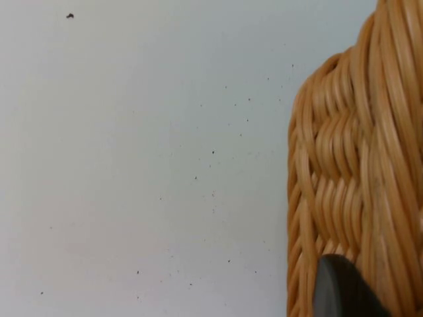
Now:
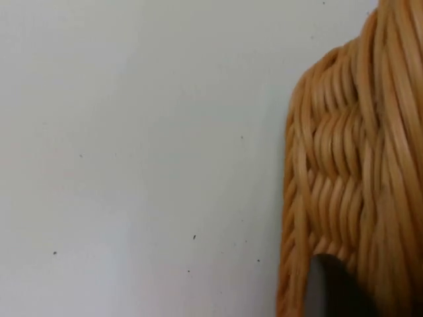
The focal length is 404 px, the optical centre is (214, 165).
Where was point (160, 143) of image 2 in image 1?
[106, 213]
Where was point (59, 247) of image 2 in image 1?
[46, 290]
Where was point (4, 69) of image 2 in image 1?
[3, 184]
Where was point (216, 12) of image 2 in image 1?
[132, 127]
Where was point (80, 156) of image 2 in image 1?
[54, 229]
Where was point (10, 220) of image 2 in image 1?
[13, 275]
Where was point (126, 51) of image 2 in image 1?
[77, 160]
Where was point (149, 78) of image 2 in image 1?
[93, 174]
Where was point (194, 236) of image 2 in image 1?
[137, 272]
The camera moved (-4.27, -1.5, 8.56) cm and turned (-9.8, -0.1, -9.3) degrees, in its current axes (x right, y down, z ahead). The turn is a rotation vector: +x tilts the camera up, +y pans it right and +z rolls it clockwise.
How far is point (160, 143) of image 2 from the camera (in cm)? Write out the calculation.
Same point in image 1: (106, 213)
Lens distortion: small
With the camera's turn undone = (106, 213) rotated by (9.8, 0.1, 9.3) degrees = (106, 126)
Disparity in x = 106 - 160 = -54 px
Pixels from centre = 106 - 214 = -108 px
Depth = (focal length × move right - pixels from centre × move ahead) / disparity = (404 × (-4.27) - (-108) × 8.56) / (-54) = (-1725.08 - (-924.48)) / (-54) = -800.6 / (-54) = 14.8 cm
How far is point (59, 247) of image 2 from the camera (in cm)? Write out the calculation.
Same point in image 1: (46, 290)
Lens distortion: small
With the camera's turn undone = (46, 290) rotated by (9.8, 0.1, 9.3) degrees = (40, 190)
Disparity in y = 190 - 247 = -57 px
Pixels from centre = 190 - 165 = 25 px
Depth = (focal length × move down - pixels from centre × move ahead) / disparity = (404 × (-1.5) - 25 × 8.56) / (-57) = (-606 - 214) / (-57) = -820 / (-57) = 14.4 cm
